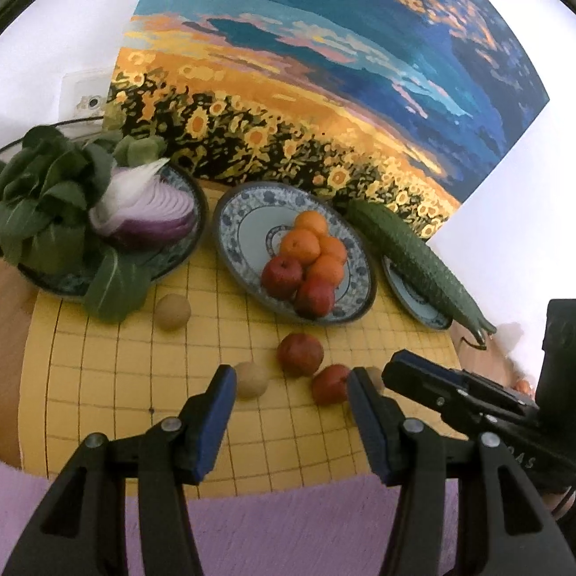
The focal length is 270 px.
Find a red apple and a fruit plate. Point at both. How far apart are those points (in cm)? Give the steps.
Red apple: pixel (283, 274), depth ≈ 20.3 cm
Fruit plate: pixel (253, 215), depth ≈ 26.2 cm
Gap in the image plane ≈ 7.4 cm
Depth gap = 26.2 - 20.3 = 5.9 cm
Distance = sqrt(gap in the image plane^2 + depth gap^2) = sqrt(7.4^2 + 5.9^2) = 9.5 cm
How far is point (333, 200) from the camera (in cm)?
33.0
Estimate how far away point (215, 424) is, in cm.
8.4
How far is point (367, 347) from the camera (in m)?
0.252
